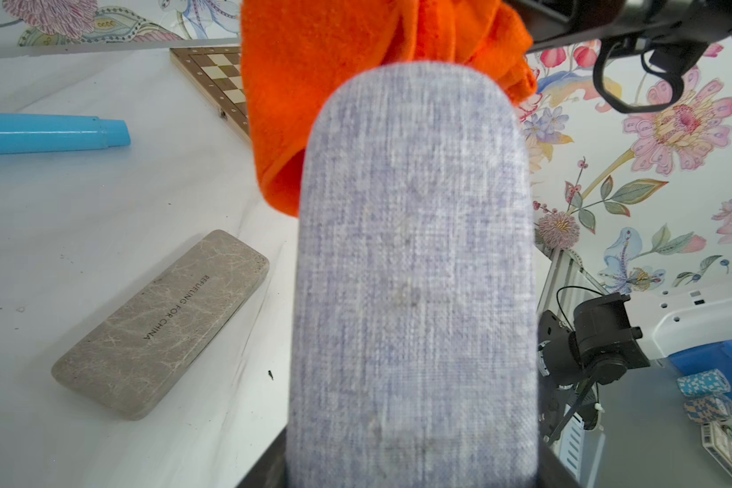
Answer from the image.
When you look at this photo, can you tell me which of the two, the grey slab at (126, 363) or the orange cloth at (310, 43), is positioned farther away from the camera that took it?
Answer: Looks like the grey slab.
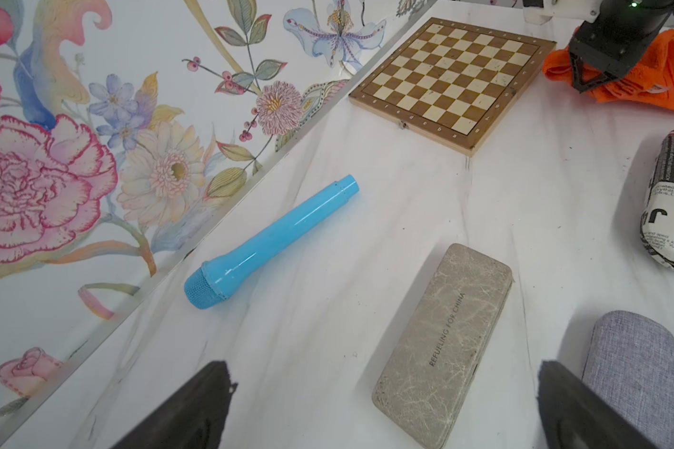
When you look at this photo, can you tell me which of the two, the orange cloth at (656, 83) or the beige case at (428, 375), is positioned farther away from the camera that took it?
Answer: Looks like the orange cloth.
